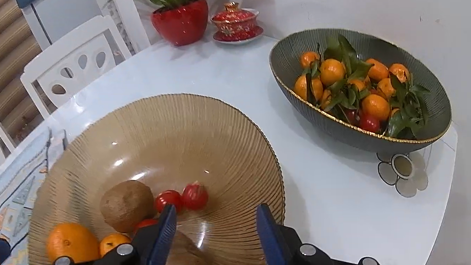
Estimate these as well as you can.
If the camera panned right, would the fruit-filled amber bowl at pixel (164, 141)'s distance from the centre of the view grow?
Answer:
yes
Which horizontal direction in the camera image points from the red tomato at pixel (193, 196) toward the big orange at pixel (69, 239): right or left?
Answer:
left
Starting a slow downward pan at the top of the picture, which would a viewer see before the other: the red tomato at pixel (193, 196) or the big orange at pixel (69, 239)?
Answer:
the red tomato
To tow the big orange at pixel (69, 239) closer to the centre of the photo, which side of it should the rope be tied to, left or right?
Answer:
right
